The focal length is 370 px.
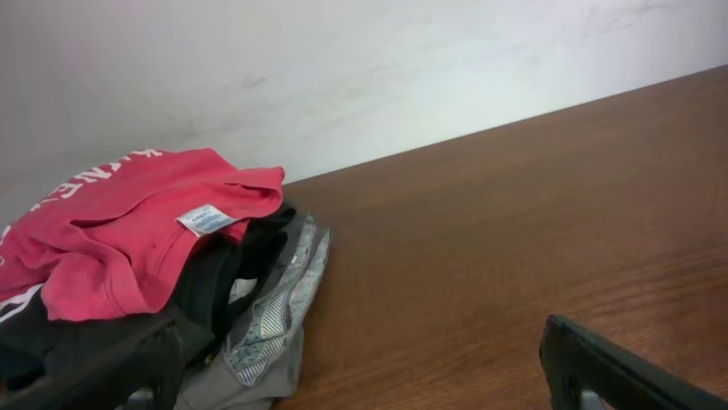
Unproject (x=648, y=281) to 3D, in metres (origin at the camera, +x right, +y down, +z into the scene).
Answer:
(0.233, 0.062, 0.300)

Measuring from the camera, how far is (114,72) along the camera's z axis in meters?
0.508

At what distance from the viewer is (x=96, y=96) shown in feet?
1.698

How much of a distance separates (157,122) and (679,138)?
732 millimetres

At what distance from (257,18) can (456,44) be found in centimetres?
29.8

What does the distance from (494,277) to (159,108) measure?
0.510m

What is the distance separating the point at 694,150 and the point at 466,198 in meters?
0.287

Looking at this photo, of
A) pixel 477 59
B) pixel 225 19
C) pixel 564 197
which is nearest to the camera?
pixel 564 197

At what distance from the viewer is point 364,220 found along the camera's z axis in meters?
0.476

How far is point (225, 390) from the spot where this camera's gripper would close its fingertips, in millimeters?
191

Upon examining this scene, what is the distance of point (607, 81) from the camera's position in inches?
25.45

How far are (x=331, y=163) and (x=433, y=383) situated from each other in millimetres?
427

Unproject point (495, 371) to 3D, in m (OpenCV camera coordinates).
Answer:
(0.093, 0.118, 0.262)

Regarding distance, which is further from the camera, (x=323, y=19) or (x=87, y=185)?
(x=323, y=19)

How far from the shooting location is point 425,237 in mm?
418

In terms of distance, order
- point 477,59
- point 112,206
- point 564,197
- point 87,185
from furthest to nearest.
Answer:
point 477,59 → point 564,197 → point 87,185 → point 112,206

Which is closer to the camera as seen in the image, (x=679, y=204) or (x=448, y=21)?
(x=679, y=204)

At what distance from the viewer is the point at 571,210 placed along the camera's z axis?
0.403 m

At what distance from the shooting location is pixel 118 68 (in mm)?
507

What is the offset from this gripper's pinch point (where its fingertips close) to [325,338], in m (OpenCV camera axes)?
(-0.033, 0.082, 0.226)

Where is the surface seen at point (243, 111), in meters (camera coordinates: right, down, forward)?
(-0.185, -0.145, 0.562)

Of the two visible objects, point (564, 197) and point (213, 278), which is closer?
point (213, 278)

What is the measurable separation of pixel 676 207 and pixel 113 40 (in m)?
0.702

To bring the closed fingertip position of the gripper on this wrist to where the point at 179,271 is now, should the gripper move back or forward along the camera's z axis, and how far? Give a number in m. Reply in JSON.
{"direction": "forward", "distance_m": 0.177}

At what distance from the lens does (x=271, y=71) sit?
0.542m

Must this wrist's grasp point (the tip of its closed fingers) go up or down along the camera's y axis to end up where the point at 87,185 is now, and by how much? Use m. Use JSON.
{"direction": "up", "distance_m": 0.054}

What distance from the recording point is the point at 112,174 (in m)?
0.361
